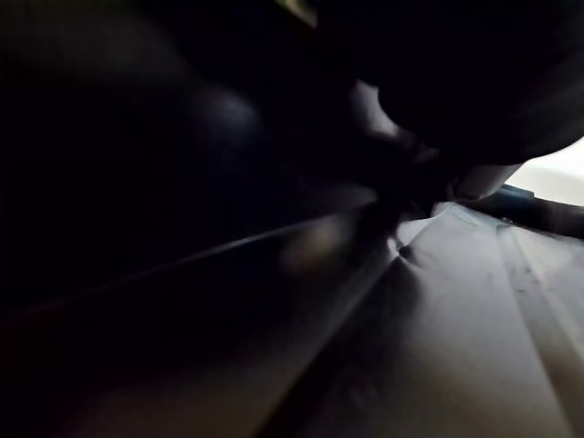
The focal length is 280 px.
### What's the distance to point (497, 236) from the camera position? Use a full sentence.
Point (497, 236) has a depth from the camera of 15.5 cm.

### Not the pixel distance, the real one: how far is point (492, 422) from point (249, 99)? Use a full sentence.
Taking depth into account, point (492, 422) and point (249, 99) are 8.6 cm apart.

### Camera distance of point (492, 422)? Use a full sentence.
The depth of point (492, 422) is 5.8 cm.

### Give me the range from the camera to point (411, 387). Use a full sentence.
The distance between the lens and point (411, 387) is 6.1 cm.

### Does point (285, 163) sit beyond the 3.7 cm mark from the camera? Reply YES or NO.
YES

### What depth does the camera see point (372, 305) at? Use a full sentence.
The camera is separated from point (372, 305) by 8.1 cm.

### Check whether the distance from the camera to point (250, 242) is below 13 cm. Reply YES or NO.
YES

